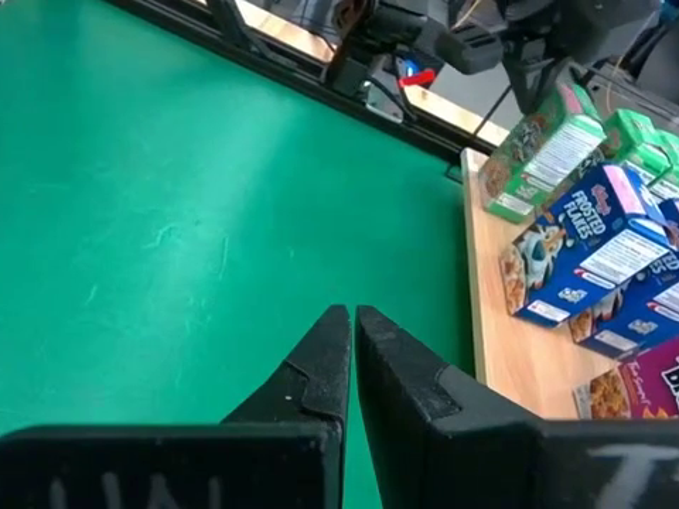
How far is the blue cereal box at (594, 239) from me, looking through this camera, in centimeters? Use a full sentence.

The camera sees the blue cereal box at (594, 239) at a depth of 32 cm.

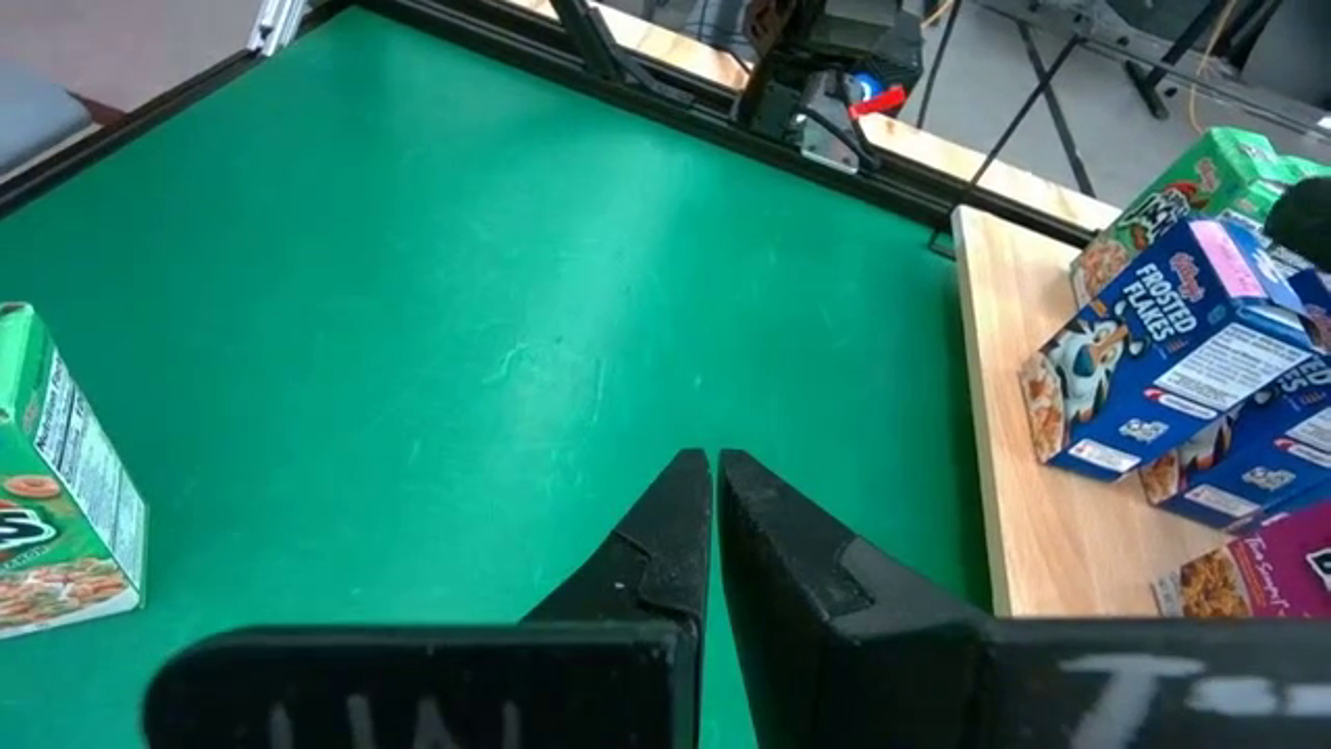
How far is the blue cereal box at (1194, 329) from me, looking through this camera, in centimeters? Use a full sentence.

The camera sees the blue cereal box at (1194, 329) at a depth of 29 cm.

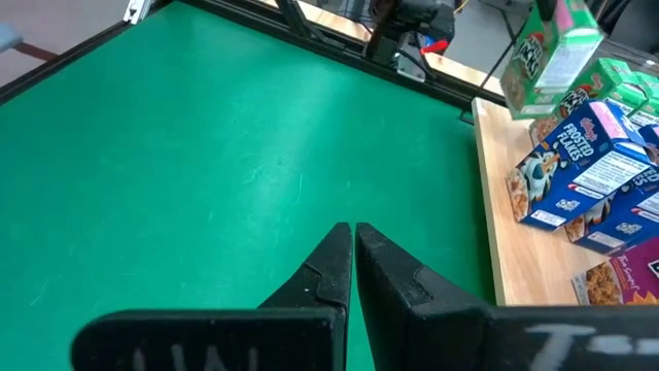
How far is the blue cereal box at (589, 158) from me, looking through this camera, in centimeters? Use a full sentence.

The camera sees the blue cereal box at (589, 158) at a depth of 30 cm.

